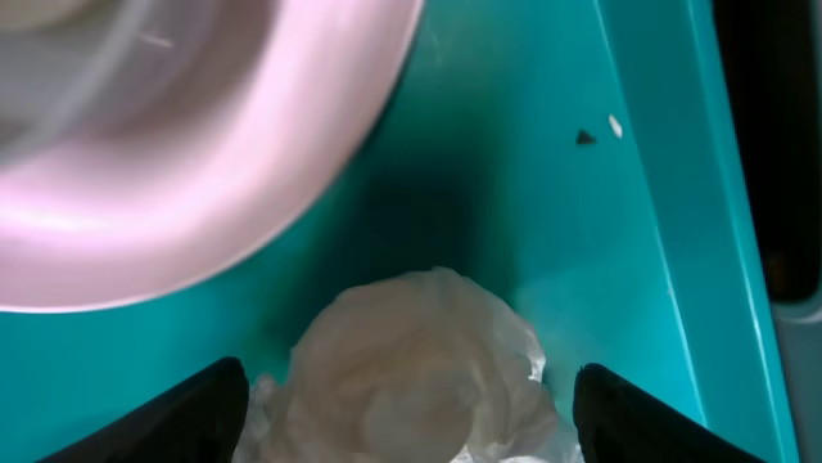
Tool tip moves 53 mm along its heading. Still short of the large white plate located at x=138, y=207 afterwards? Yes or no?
No.
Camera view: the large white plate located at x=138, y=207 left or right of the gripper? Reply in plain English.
With respect to the fingers, the large white plate located at x=138, y=207 is located on the left.
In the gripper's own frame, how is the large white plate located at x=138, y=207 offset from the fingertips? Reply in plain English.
Using the gripper's own axes, the move from the fingertips to the large white plate located at x=138, y=207 is 72 mm left, 30 mm up and 31 mm forward.
